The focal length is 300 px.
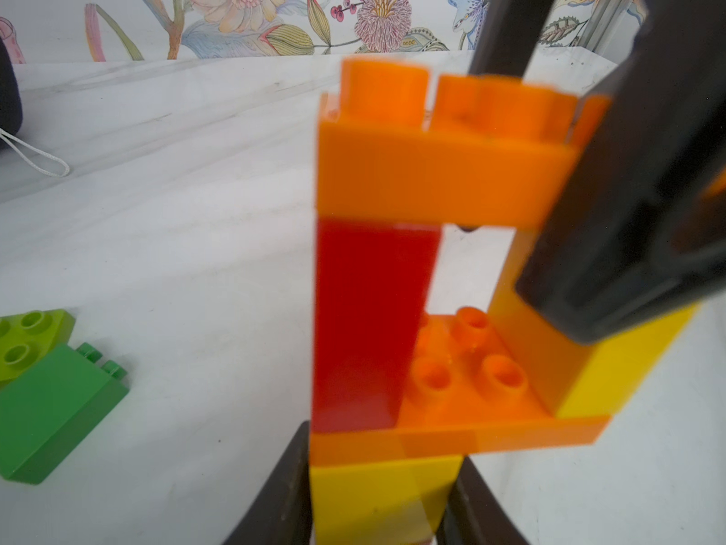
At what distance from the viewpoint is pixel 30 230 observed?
19.2 centimetres

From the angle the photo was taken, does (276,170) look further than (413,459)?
Yes

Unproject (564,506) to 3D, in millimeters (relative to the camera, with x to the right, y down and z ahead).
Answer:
(86, 93, 129)

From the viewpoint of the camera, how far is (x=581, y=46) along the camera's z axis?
0.608 m

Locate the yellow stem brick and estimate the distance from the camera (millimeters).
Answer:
[381, 500], 71 millimeters

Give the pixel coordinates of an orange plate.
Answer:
(484,423)

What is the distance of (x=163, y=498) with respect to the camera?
122 mm

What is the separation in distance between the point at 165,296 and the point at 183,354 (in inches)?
1.45

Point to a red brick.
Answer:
[367,320]

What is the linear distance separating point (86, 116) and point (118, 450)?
27.7 centimetres

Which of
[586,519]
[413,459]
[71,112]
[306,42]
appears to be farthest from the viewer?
[306,42]

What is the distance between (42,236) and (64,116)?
144 mm

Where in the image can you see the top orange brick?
(439,174)

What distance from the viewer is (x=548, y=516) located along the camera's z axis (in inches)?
4.97

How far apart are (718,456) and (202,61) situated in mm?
526

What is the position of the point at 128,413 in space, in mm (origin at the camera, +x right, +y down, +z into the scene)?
(-102, 57, 139)

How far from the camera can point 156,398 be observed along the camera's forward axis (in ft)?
0.470

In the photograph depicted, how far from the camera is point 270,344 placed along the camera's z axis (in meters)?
0.161

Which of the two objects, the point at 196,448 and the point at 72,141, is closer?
the point at 196,448

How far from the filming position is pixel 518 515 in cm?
12.6

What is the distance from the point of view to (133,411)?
13.9 centimetres
